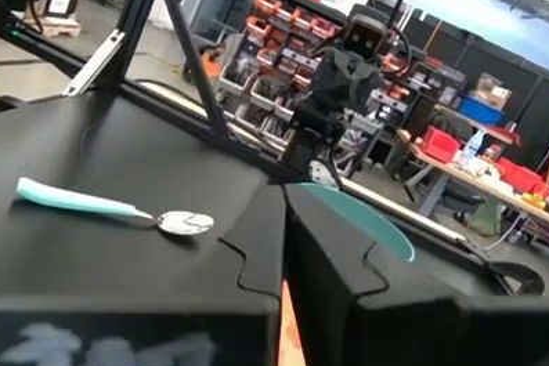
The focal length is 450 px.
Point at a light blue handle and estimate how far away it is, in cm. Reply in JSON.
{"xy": [56, 198], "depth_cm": 40.8}
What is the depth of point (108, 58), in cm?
75.9
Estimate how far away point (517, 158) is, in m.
4.297
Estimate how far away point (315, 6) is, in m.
2.283
